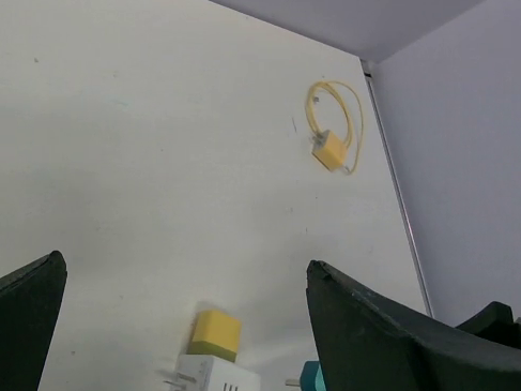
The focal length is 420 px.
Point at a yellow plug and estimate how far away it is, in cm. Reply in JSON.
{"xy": [330, 150], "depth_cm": 60.2}
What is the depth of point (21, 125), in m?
0.372
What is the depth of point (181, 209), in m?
0.453
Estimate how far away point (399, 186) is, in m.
0.769
